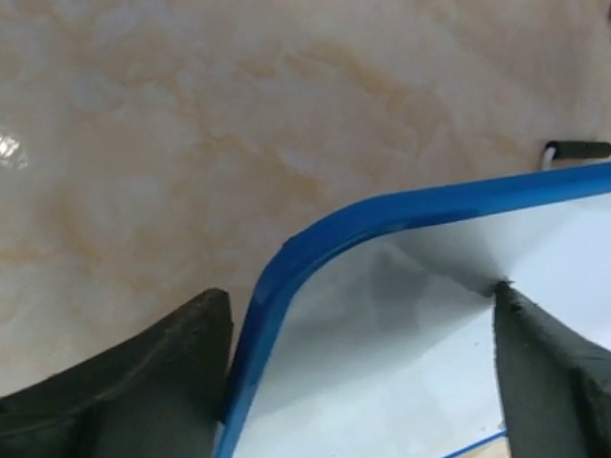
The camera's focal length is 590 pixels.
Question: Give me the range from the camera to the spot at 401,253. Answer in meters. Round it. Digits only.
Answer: 0.11

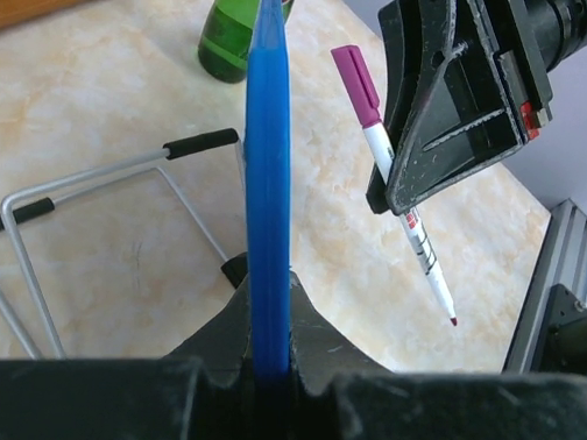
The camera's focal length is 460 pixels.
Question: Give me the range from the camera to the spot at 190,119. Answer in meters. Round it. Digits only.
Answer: 0.42

